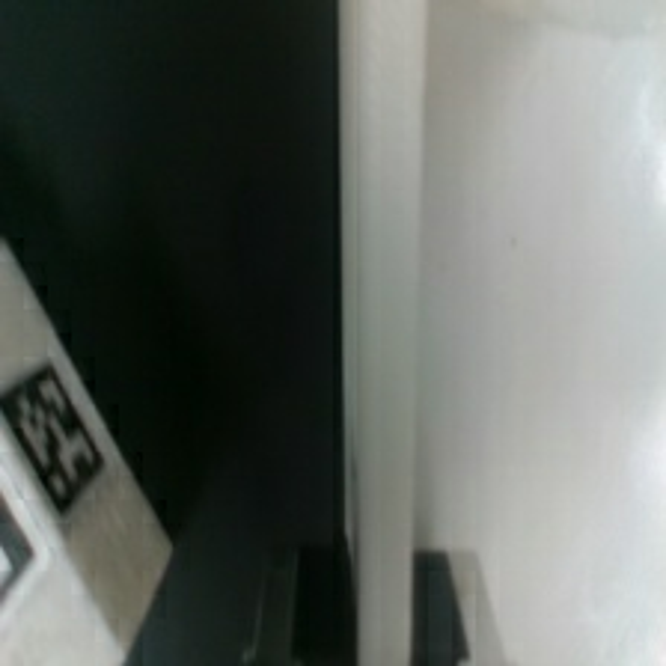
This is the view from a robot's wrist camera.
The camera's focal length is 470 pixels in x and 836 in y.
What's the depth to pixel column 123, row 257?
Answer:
It's 11.4 cm away.
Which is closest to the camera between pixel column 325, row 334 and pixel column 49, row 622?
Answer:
Pixel column 49, row 622, by the look of it.
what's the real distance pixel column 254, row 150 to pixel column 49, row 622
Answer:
Close to 7.0 cm.
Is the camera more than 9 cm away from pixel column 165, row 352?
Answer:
Yes
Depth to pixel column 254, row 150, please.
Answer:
About 11.2 cm.
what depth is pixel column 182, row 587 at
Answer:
Pixel column 182, row 587 sits about 12.2 cm away.
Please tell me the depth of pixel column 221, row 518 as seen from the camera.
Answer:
The camera is 12.0 cm from pixel column 221, row 518.
